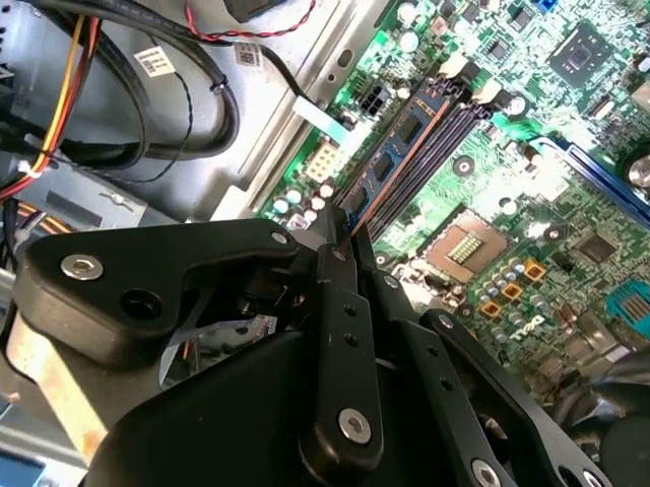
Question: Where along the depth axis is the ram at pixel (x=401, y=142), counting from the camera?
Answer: Around 15.5cm.

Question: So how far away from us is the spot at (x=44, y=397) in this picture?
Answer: Around 7.0cm.

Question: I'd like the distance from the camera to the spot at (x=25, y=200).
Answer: Around 19.1cm.

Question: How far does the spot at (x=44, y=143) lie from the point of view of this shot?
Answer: Around 16.9cm.

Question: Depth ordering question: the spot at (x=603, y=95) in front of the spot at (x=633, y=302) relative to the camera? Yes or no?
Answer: Yes.

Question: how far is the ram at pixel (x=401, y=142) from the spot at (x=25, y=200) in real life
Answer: Around 17.8cm.

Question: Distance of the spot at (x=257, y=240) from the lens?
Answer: Around 10.3cm.

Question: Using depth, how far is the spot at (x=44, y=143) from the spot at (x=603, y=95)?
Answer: Around 26.4cm.

